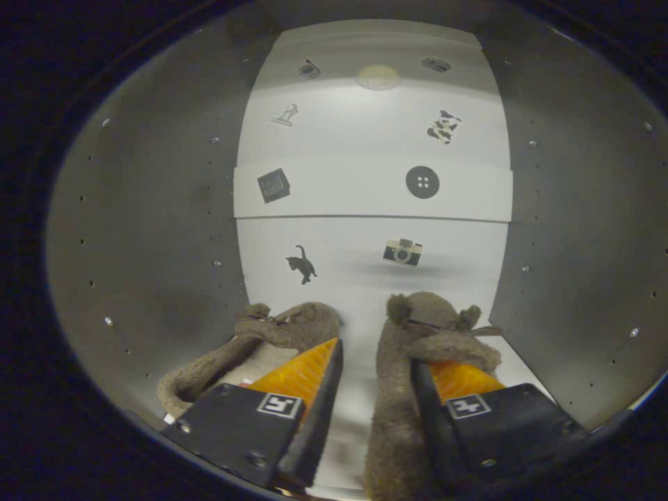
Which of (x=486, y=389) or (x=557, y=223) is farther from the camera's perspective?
(x=557, y=223)

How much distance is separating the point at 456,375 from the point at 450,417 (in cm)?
3.8

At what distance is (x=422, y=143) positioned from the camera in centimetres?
21.8

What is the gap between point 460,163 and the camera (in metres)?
0.213

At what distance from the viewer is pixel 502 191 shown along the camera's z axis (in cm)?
20.7

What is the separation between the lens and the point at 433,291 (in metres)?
0.252

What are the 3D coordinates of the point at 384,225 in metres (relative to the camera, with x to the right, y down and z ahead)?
(0.055, -0.033, 0.246)

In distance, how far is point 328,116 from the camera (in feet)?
0.754

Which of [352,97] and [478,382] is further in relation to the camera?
[352,97]

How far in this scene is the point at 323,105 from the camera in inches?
8.94

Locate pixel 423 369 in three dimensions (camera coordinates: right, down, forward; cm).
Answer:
(4.4, 7.2, 9.8)

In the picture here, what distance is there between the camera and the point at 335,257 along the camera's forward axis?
0.871 feet

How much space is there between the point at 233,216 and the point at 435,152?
0.849 ft

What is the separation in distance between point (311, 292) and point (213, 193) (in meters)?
0.183

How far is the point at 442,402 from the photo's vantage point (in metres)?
0.064

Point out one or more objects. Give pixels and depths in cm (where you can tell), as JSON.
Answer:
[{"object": "shoe cabinet", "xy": [151, 230]}, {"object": "shelf", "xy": [346, 188], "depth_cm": 24.4}, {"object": "back wall", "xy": [374, 139], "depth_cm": 22.7}]

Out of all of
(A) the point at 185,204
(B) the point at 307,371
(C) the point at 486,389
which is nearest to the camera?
(C) the point at 486,389

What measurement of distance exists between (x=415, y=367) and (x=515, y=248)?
205 millimetres
